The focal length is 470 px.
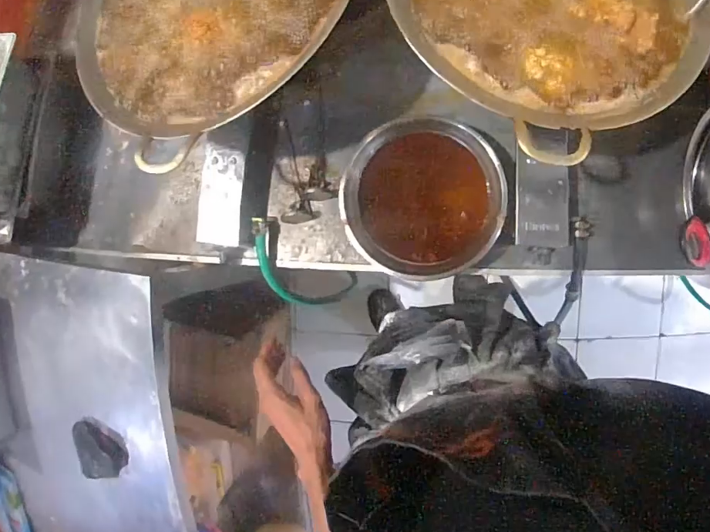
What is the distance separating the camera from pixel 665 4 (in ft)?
1.58

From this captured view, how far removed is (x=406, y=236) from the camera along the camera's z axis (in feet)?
2.50

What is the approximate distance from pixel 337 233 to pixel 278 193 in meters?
0.13

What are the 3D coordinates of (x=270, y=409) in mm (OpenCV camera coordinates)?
(-109, 170, 546)

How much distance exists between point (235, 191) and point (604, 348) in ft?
4.20

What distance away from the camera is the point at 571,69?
0.52 m

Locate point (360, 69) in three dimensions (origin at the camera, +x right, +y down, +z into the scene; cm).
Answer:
(-0.3, -35.6, 81.9)

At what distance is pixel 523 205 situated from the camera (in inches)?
27.48

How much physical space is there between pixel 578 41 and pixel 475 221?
1.072 feet

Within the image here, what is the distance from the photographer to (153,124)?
608 millimetres

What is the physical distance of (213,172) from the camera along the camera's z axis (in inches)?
30.52

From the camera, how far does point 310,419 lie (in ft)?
1.77

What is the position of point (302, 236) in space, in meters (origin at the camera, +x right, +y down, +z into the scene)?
(-0.092, -0.049, 0.820)

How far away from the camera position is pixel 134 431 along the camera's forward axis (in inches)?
27.24

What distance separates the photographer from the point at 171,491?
0.70m
